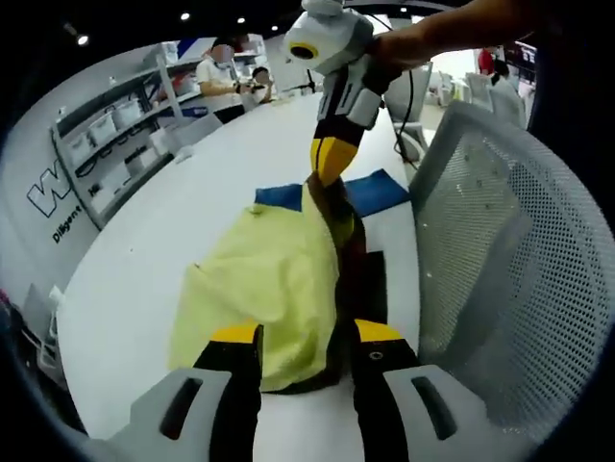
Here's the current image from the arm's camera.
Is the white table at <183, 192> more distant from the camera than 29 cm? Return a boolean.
True
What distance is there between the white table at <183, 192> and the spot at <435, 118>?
356.7 cm.
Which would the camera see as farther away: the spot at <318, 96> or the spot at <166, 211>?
The spot at <318, 96>.
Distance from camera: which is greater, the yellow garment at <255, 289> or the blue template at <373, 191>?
The blue template.
